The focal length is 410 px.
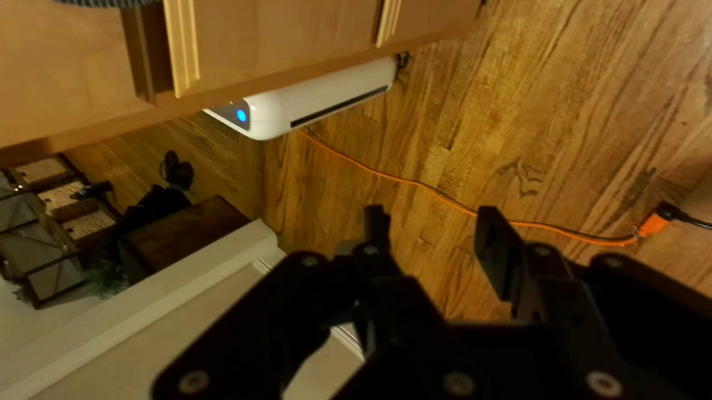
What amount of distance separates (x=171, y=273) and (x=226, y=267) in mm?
198

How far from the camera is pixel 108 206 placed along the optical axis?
3.473 meters

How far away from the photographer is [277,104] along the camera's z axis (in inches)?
28.70

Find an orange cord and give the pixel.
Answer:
(414,183)

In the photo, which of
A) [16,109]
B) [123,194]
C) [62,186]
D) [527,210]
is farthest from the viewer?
[62,186]

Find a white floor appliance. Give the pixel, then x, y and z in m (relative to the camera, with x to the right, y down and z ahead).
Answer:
[334,96], at (-0.050, -0.216, 0.845)

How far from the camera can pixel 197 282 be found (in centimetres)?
153.7

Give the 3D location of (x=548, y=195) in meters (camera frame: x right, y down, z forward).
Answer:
(0.434, -0.013, 0.930)

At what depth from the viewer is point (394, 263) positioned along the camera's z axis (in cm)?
12.1

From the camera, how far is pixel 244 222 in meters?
1.903

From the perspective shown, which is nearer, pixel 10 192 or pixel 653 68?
pixel 653 68

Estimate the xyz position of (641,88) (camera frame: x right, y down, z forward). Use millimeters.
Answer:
(512, -205, 738)

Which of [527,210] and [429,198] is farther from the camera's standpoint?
[429,198]

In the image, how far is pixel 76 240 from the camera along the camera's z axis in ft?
10.653

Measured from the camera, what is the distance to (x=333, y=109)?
0.869 metres

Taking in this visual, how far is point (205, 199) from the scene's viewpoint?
213.2 cm

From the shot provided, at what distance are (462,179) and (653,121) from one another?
42.2cm

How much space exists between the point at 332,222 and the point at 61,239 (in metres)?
2.927

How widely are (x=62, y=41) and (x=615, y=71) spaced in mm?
836
